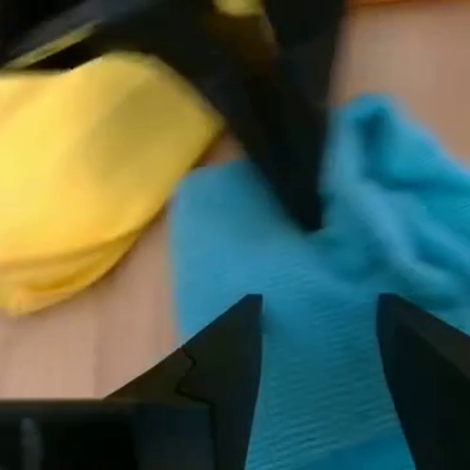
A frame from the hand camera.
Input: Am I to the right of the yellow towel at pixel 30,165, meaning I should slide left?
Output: yes
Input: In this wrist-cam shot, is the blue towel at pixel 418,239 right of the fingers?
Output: yes
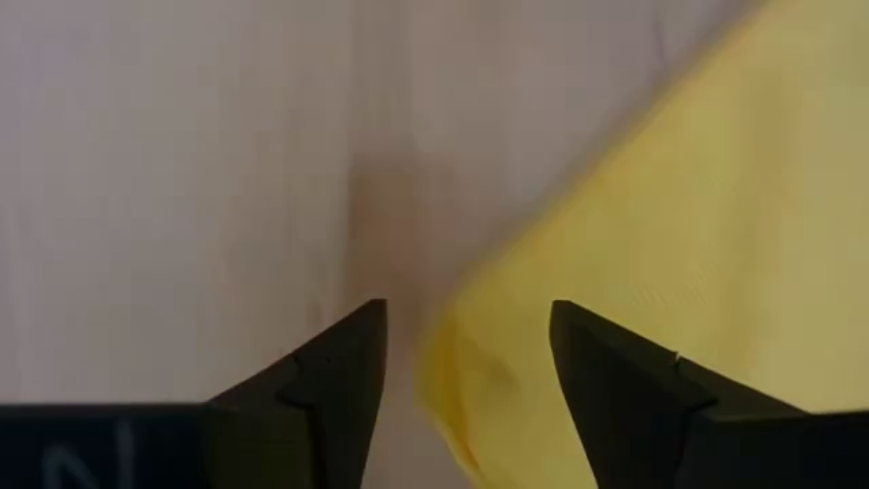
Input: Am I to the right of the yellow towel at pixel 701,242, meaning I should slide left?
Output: no
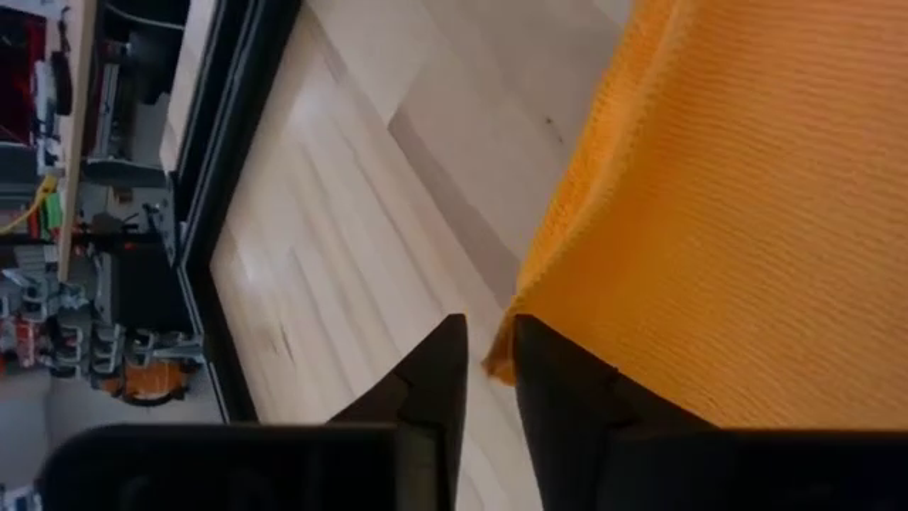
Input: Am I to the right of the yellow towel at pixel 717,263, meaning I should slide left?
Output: no
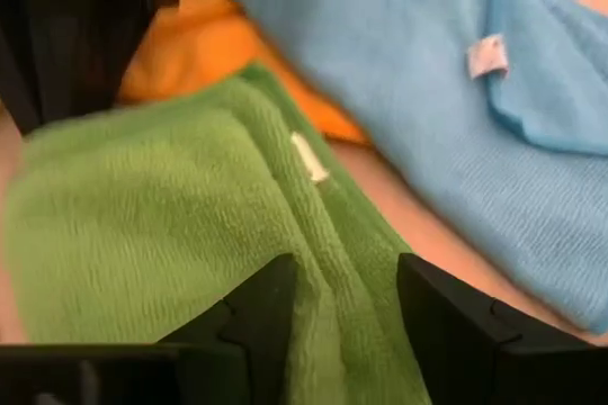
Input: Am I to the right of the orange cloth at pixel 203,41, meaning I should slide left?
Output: yes
